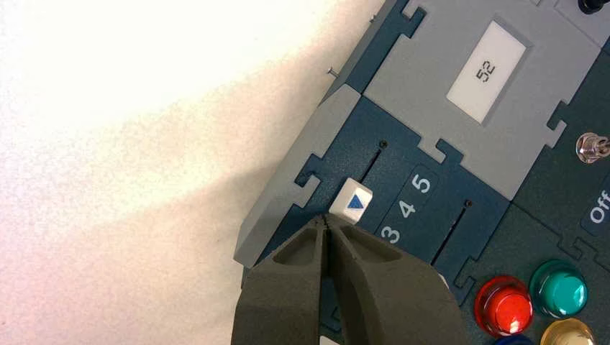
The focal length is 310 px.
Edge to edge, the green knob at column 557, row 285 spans 2.7 centimeters.
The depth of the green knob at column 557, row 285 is 16.3 centimeters.
